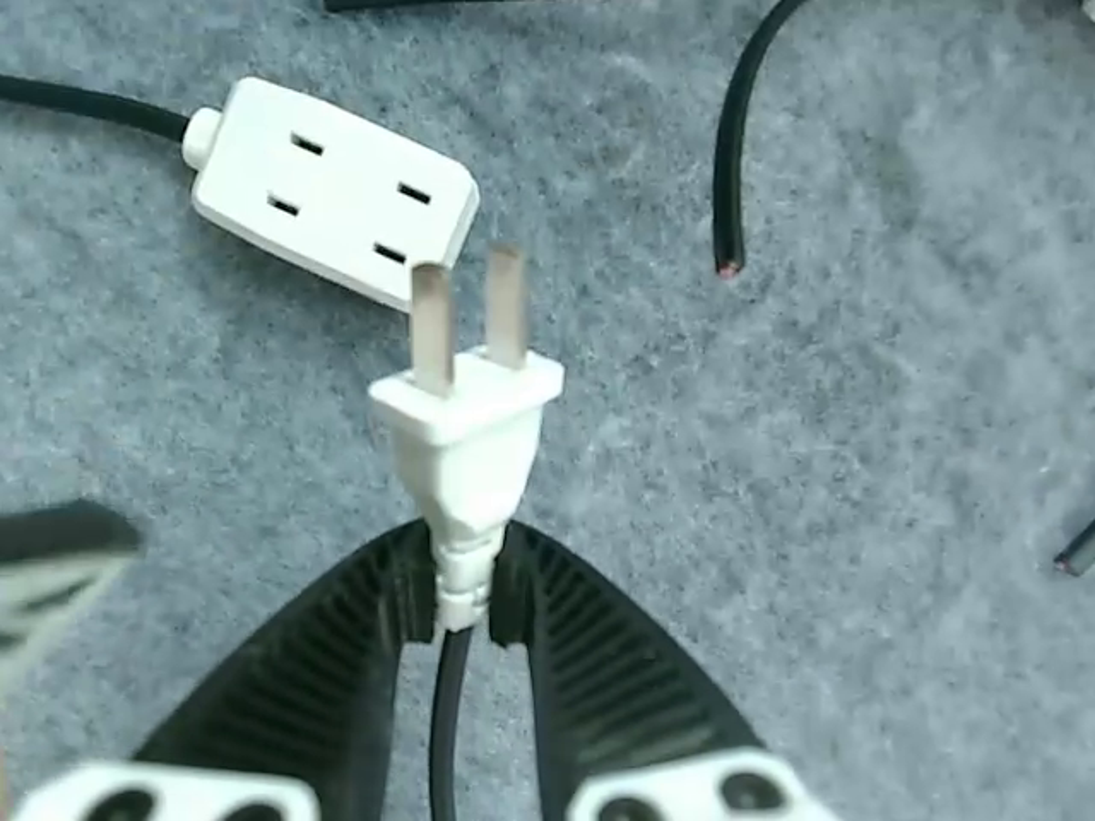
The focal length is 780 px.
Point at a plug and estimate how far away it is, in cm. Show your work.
Pixel: (320, 187)
Endpoints: (189, 126), (460, 251)
Size in the image = √((460 - 189)² + (251 - 126)²) = 298 px
Real size ≈ 6.2 cm
Depth = focal length · real size / size in the image = 780 · 6.2 / 298 = 16.2 cm
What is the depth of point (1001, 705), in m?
0.181
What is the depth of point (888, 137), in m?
0.174
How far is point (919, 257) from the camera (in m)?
0.177
